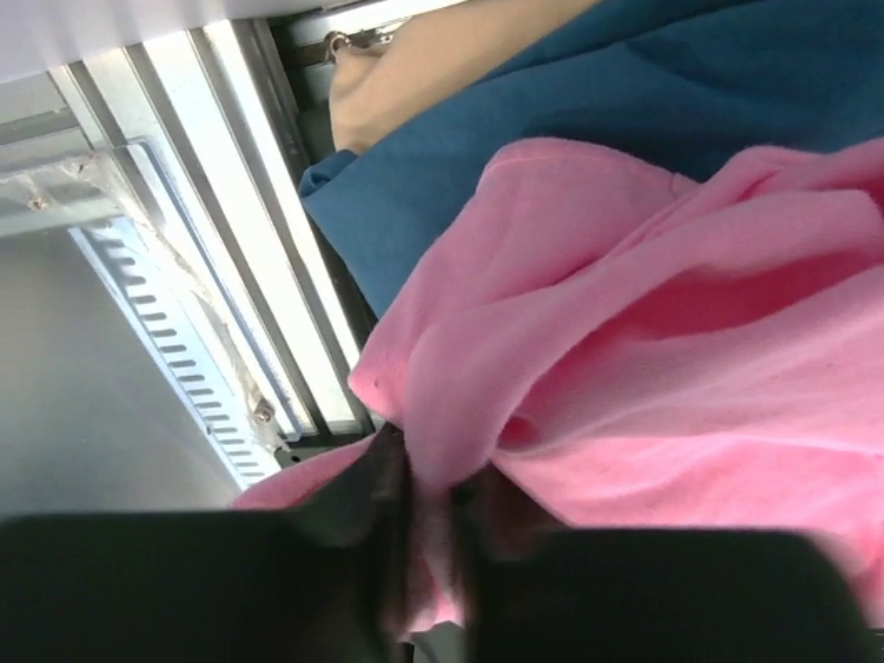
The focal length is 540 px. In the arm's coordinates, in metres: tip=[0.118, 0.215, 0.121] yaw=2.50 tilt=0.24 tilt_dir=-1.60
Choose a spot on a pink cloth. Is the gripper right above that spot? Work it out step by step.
Pink cloth: pixel (652, 341)
Going straight down, the gripper lands at: (475, 230)
Offset right in the picture ≈ 0.051 m
Offset up in the picture ≈ 0.028 m, ignoring height (the point only appears below the landing spot because of the viewpoint)
Picture right, in the arm's axes = (cos(yaw), sin(yaw)) = (cos(2.50), sin(2.50)) = (-0.801, 0.598)
Picture up, in the arm's axes = (-sin(yaw), cos(yaw)) = (-0.598, -0.801)
Move = offset right × picture right + offset up × picture up = 0.051 × (-0.801, 0.598) + 0.028 × (-0.598, -0.801) = (-0.058, 0.008) m
Goal = tip + move = (0.118, 0.215) + (-0.058, 0.008) = (0.060, 0.223) m
Length of the move = √((-0.058)² + 0.008²) = 0.059 m
Lined up (within 0.02 m)? 0.059 ≥ 0.02, so no
